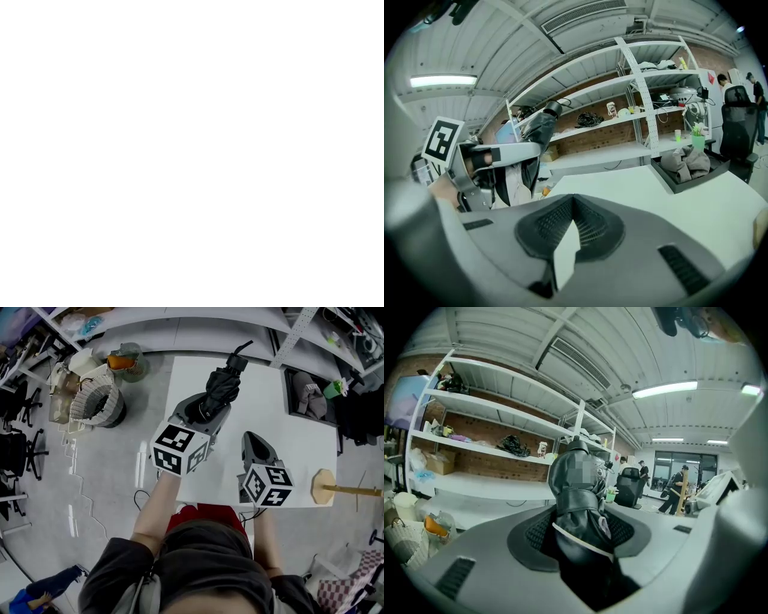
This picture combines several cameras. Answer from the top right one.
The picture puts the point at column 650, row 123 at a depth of 2.5 feet.
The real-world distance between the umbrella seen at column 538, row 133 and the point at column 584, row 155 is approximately 4.5 feet.
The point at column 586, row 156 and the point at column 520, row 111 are 4.3 feet apart.
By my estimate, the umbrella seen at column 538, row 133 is 0.5 feet from the camera.
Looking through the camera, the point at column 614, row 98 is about 4.4 feet away.
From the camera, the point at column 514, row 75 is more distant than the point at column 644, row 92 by 3.1 feet.
